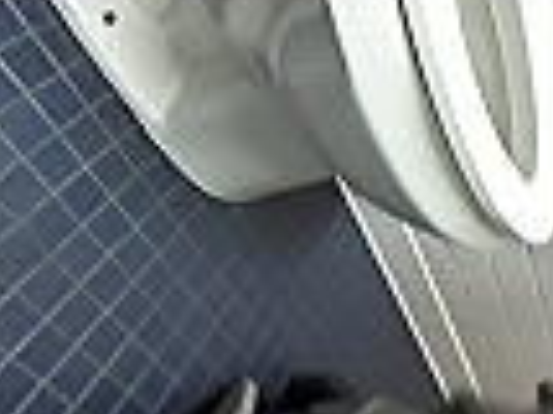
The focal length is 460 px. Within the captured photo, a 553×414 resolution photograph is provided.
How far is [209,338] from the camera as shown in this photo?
70.6cm

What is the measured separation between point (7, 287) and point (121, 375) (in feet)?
0.583

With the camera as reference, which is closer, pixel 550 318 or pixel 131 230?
pixel 131 230

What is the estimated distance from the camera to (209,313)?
0.711 meters

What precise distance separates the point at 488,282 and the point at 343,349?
339 mm

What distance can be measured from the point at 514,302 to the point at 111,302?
79.7 cm

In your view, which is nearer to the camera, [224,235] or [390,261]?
[224,235]

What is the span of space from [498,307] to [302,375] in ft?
1.535

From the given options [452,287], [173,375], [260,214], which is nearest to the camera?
[173,375]

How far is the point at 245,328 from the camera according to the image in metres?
0.757

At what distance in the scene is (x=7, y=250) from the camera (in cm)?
54.1

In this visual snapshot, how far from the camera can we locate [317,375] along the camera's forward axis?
0.855 meters

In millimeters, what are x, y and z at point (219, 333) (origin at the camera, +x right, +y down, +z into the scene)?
(-87, 196, 719)

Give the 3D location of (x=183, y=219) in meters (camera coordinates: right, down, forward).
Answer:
(-0.137, 0.019, 0.697)

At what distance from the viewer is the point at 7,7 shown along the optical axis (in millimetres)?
564

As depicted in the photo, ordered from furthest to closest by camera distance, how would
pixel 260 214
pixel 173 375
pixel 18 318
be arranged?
pixel 260 214 → pixel 173 375 → pixel 18 318

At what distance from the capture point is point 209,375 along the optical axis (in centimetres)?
69.9

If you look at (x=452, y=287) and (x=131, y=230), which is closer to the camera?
(x=131, y=230)

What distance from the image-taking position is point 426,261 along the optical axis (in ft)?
3.301

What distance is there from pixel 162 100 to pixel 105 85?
0.257 feet

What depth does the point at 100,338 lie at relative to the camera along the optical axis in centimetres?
59.4

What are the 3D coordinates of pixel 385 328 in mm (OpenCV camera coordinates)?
(250, 280, 1046)

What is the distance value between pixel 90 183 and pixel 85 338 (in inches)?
7.67
